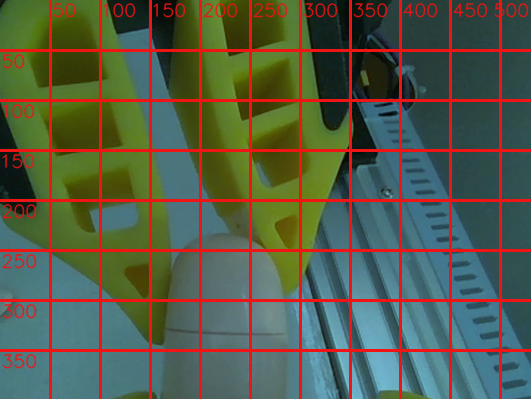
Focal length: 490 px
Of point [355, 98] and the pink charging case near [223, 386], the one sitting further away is point [355, 98].
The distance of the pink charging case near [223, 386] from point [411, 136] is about 15 inches.
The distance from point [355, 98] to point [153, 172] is 15 inches.
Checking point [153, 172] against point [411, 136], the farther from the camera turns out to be point [411, 136].
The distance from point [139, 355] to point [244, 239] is 9 inches.
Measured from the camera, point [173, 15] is 4 inches away.
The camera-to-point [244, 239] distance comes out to 3 inches.
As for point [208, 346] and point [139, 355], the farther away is point [139, 355].
